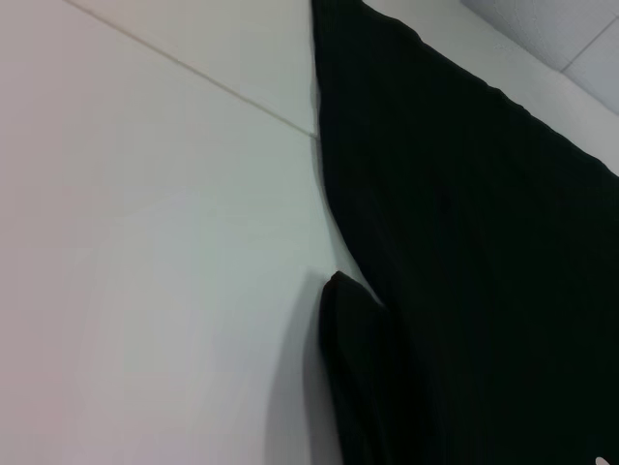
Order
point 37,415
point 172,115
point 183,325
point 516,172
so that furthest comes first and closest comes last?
point 516,172, point 172,115, point 183,325, point 37,415

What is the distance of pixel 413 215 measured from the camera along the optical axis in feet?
1.204

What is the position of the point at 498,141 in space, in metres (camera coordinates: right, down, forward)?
(0.180, -0.087, 0.546)

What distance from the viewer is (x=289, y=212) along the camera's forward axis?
30.3 cm

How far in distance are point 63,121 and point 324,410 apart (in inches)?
6.36

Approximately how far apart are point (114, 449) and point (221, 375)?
48 millimetres

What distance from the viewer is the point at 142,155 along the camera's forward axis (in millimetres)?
266

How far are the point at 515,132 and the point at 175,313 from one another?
469 mm

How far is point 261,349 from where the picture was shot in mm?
233

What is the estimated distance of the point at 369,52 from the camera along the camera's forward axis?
1.636 ft

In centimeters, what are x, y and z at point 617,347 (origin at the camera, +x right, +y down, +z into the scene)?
(22.0, 7.8, 41.7)

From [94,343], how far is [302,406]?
81 mm

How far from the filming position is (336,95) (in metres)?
0.413

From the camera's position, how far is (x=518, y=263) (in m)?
0.410

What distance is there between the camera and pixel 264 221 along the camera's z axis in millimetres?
287

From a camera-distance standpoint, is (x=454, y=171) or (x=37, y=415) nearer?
(x=37, y=415)

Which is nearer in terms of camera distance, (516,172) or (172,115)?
(172,115)

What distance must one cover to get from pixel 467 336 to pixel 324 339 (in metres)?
0.100

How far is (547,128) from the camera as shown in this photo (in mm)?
670

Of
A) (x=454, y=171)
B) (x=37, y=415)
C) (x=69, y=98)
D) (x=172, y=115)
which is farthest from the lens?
(x=454, y=171)

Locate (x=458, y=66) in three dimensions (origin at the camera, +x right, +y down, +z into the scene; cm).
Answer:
(16.3, -17.8, 62.2)

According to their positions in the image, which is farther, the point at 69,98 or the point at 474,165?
the point at 474,165

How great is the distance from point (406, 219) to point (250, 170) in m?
0.108
